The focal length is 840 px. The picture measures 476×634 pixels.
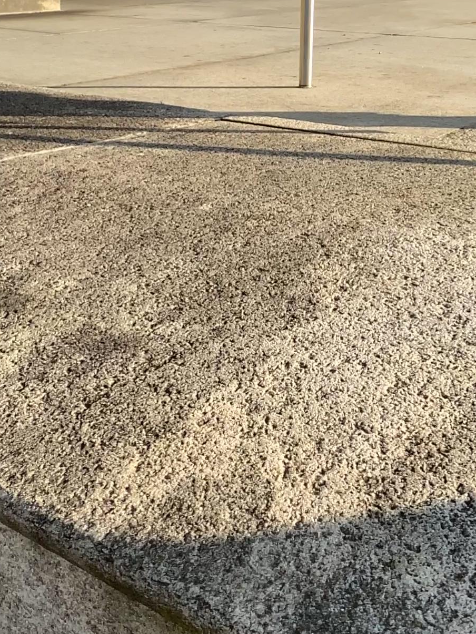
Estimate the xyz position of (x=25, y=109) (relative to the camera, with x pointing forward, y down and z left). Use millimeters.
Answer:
(2201, -535, 549)

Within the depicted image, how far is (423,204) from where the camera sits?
4.35 feet

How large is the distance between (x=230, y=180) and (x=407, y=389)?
2.56 feet

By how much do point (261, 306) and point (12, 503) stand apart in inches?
15.8

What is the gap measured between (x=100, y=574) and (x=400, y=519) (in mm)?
224

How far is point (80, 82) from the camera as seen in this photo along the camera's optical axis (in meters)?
2.81

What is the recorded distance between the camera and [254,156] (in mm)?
1657

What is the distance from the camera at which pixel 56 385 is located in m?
0.81

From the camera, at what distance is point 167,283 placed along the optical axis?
104cm

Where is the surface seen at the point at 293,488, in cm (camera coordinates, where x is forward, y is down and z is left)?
(65, 13, -4)

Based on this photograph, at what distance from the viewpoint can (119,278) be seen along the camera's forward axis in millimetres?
1055

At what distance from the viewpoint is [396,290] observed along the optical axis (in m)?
0.99

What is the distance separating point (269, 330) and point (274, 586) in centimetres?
39

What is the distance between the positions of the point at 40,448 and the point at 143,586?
0.62 feet

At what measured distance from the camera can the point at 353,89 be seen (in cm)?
264

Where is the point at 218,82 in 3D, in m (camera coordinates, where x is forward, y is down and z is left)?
(2.83, -0.78, 0.06)

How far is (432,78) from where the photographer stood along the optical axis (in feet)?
9.60

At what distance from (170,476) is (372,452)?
17cm
